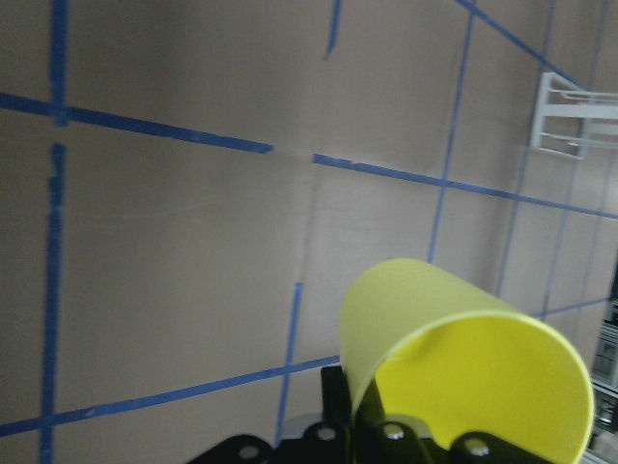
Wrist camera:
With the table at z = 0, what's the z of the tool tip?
26 cm
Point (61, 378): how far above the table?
0 cm
